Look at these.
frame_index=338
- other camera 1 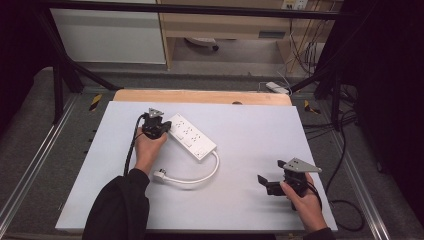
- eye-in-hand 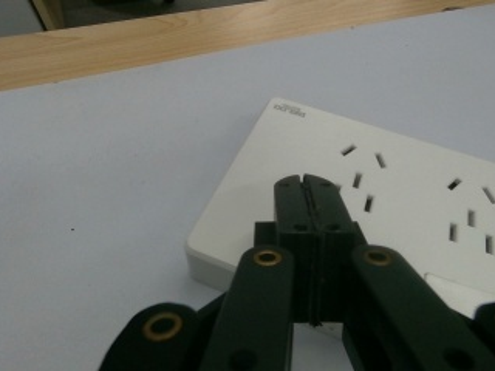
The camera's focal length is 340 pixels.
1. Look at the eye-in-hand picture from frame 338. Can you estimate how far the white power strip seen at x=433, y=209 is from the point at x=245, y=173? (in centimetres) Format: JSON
{"result_cm": 7.3}
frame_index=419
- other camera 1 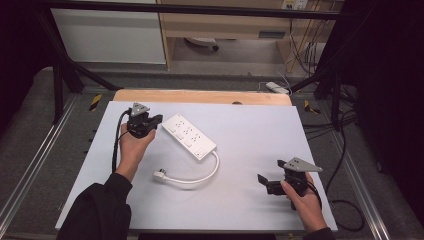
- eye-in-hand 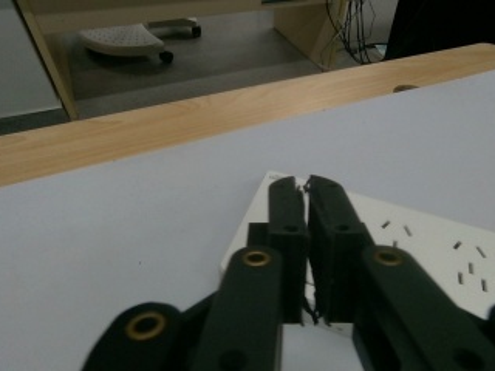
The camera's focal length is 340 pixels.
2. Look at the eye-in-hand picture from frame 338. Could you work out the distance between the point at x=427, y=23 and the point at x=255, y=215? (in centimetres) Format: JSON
{"result_cm": 23.4}
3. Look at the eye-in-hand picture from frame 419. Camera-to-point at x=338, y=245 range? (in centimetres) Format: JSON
{"result_cm": 7.7}
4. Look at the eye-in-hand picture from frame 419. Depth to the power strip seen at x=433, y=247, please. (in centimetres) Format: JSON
{"result_cm": 19.5}
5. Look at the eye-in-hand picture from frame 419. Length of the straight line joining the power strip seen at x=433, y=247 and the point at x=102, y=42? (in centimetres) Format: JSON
{"result_cm": 173.9}
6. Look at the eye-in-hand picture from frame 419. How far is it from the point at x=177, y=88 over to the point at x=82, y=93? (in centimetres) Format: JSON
{"result_cm": 39.6}
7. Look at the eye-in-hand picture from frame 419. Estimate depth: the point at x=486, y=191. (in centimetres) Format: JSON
{"result_cm": 26.2}
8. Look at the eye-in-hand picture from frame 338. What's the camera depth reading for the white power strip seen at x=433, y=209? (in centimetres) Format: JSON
{"result_cm": 12.2}
